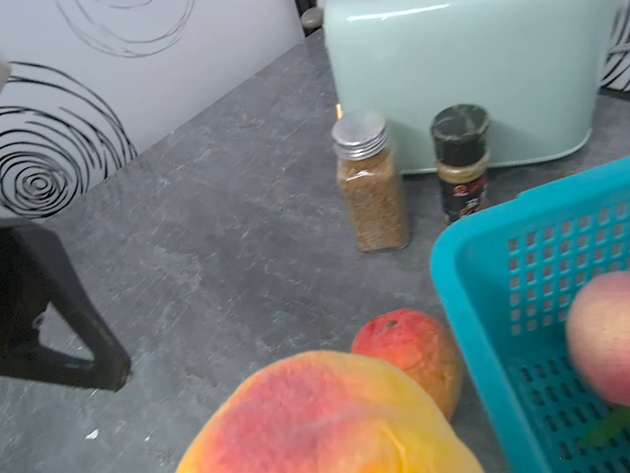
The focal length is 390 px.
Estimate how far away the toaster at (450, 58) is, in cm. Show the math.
Real span ≈ 21.8 cm
Edges: (331, 68), (609, 45)
Apparent span = √((609 − 331)² + (68 − 45)²) = 279 px
Distance from the camera = focal length × real span ÷ apparent span = 390 × 21.8 ÷ 279 = 30.5 cm
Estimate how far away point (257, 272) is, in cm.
39.1
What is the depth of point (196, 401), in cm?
32.2
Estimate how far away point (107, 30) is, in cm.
57.5
